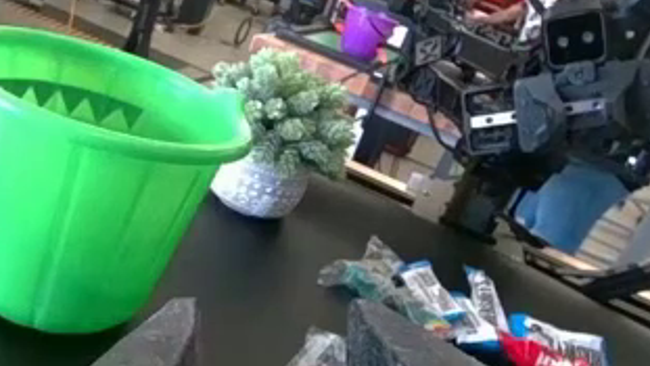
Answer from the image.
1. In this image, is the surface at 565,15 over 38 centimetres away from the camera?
Yes
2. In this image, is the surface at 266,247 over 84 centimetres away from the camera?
No
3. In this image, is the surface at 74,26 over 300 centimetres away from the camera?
Yes
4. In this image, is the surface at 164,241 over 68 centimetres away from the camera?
No
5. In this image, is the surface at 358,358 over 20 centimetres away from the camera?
No
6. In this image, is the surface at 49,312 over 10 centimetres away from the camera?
Yes
